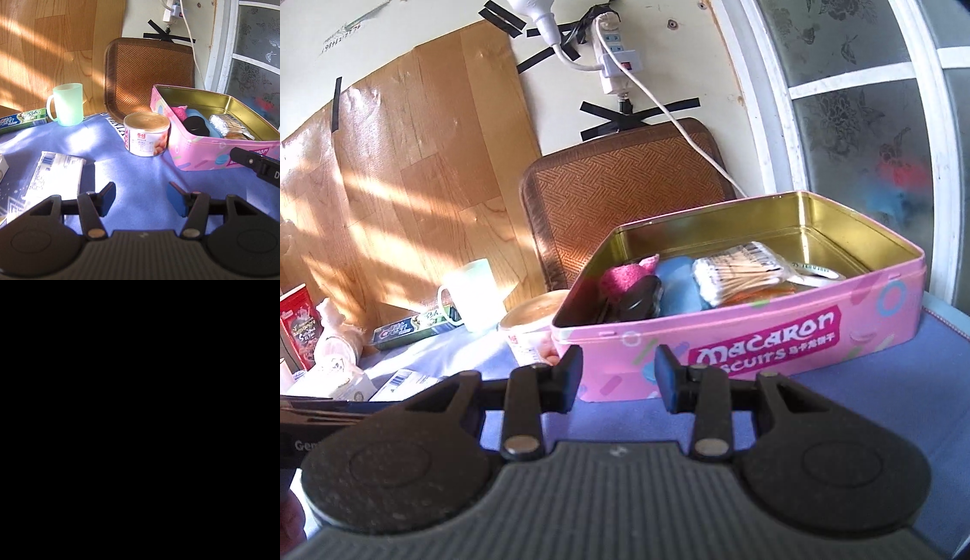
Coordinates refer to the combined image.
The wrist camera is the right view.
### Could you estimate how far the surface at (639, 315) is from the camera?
The camera is 26.3 cm from the surface at (639, 315).

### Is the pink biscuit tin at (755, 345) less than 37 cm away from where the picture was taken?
yes

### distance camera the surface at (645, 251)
It's about 50.2 cm away.

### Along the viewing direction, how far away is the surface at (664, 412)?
21.2 cm from the camera.

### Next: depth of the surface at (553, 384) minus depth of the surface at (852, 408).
Something like -5.6 cm.

